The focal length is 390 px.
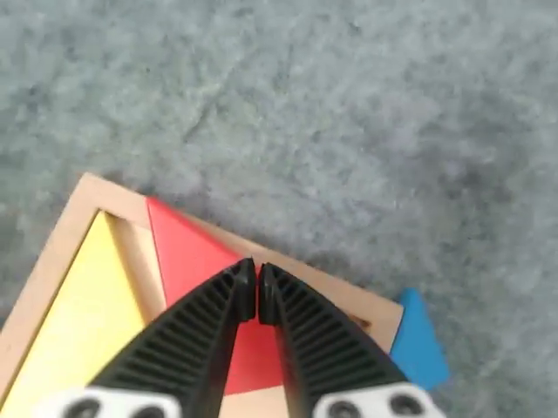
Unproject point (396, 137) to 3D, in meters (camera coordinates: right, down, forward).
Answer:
(0.048, -0.027, 0.157)

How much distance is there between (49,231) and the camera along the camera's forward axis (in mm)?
144

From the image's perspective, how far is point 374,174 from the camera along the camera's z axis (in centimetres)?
15.5

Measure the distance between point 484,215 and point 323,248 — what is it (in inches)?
2.59

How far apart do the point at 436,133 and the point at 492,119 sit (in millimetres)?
24

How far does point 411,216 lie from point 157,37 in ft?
0.396

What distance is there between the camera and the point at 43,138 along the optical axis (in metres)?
0.147

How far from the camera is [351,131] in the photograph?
0.156 metres

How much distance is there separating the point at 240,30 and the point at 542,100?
126 mm

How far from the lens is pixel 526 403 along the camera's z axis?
152mm

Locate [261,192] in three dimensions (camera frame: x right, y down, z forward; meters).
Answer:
(-0.005, -0.005, 0.151)

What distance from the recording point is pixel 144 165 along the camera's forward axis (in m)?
0.149

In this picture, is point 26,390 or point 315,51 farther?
point 315,51

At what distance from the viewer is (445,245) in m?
0.155

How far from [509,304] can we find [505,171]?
0.172ft

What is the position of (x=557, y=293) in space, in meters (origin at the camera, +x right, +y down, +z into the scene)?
(0.112, 0.035, 0.156)

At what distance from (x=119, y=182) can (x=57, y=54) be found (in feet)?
0.180

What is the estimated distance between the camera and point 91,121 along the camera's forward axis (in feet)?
0.488

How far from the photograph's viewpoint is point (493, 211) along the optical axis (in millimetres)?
158
